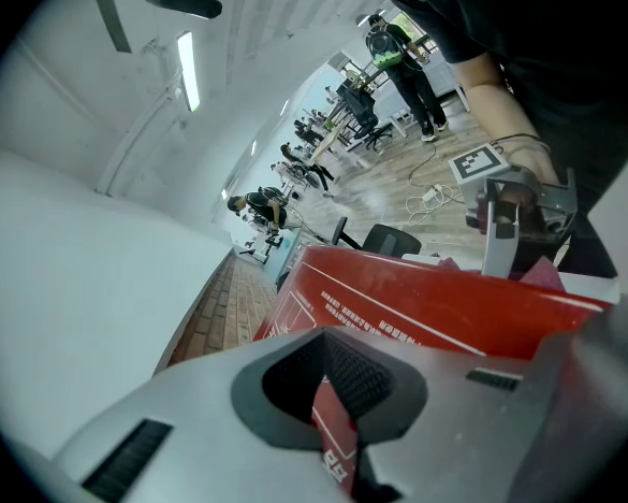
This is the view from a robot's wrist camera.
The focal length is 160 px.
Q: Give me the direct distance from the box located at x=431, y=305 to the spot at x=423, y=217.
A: 1.80m
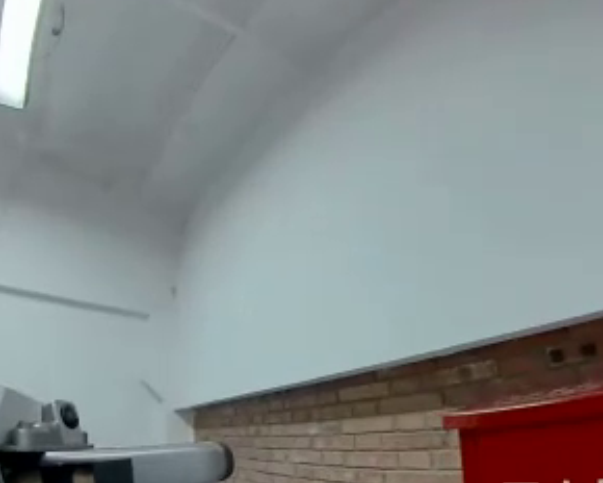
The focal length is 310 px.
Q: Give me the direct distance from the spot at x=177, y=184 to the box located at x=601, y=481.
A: 2.92m
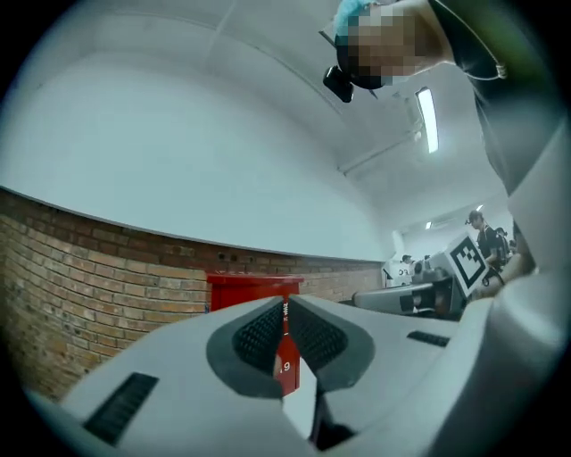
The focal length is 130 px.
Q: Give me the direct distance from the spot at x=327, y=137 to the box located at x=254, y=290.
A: 2.18m
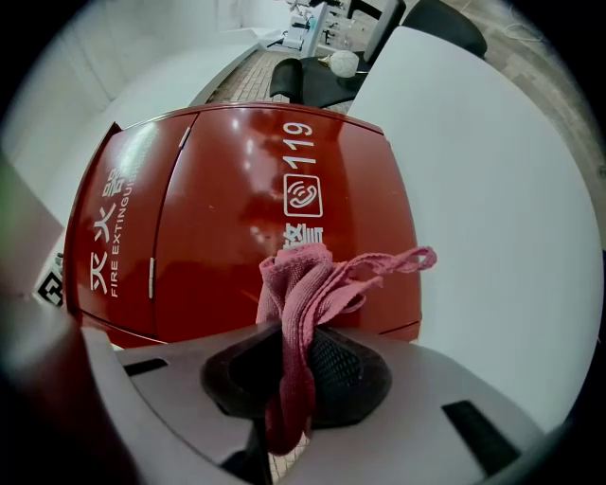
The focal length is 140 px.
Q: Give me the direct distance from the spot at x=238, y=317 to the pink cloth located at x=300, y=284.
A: 0.06m
